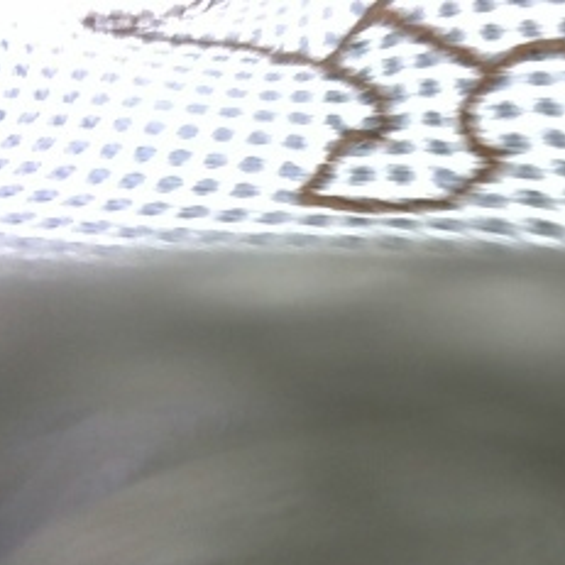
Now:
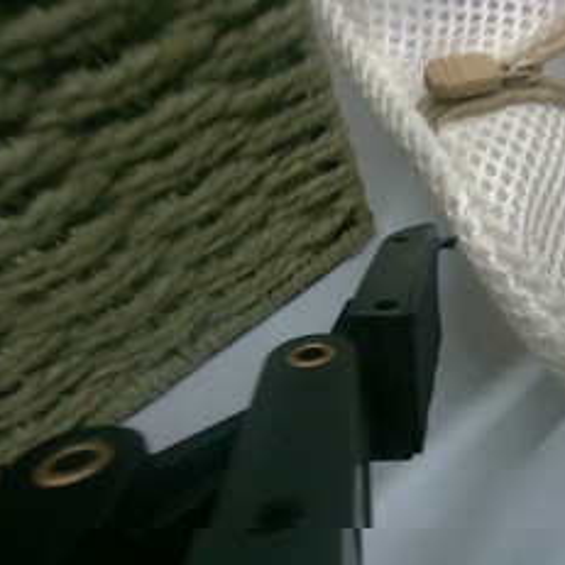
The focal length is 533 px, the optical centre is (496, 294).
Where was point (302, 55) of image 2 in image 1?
out of view
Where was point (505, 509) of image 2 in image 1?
out of view
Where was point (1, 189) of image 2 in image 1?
out of view
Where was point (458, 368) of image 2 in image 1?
out of view
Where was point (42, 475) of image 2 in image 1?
on the gripper
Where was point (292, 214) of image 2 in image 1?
out of view
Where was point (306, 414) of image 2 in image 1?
on the gripper
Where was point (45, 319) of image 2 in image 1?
out of view
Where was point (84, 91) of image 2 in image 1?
out of view
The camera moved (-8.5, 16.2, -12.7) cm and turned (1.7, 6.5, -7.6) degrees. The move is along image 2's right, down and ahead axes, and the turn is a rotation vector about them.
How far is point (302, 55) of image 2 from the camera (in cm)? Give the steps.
Same point in image 1: out of view, so can't triangulate
Depth ≈ 10.2 cm
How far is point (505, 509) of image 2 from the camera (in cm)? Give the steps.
Same point in image 1: out of view, so can't triangulate
Depth ≈ 12.4 cm
